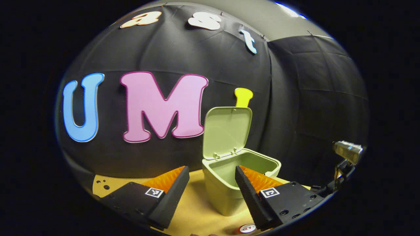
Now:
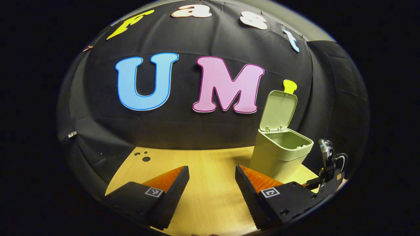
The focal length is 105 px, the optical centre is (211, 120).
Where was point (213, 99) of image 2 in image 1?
[144, 126]
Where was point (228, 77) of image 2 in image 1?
[159, 95]
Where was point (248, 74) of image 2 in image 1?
[185, 88]
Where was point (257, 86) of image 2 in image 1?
[199, 101]
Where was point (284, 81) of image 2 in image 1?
[236, 90]
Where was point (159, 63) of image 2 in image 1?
[87, 87]
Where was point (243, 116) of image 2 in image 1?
[188, 140]
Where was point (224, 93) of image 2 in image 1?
[157, 117]
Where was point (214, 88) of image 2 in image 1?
[142, 112]
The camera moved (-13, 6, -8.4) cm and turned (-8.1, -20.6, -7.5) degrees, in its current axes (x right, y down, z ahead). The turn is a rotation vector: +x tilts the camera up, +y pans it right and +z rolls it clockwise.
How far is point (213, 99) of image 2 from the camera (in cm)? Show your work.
In image 1: (144, 126)
Lens distortion: too large to triangulate
Estimated depth ≈ 50.3 cm
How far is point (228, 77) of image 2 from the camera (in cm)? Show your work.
In image 1: (159, 95)
Lens distortion: too large to triangulate
Estimated depth ≈ 46.6 cm
